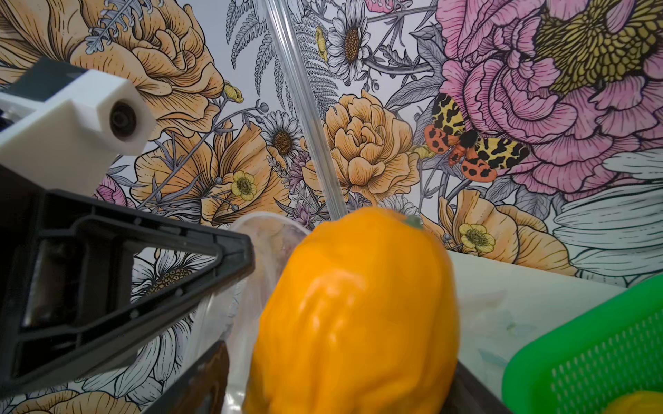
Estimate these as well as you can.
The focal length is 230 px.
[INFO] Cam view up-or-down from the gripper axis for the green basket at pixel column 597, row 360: down
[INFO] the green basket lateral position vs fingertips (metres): 0.244 to the right
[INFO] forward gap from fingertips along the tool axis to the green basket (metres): 0.072
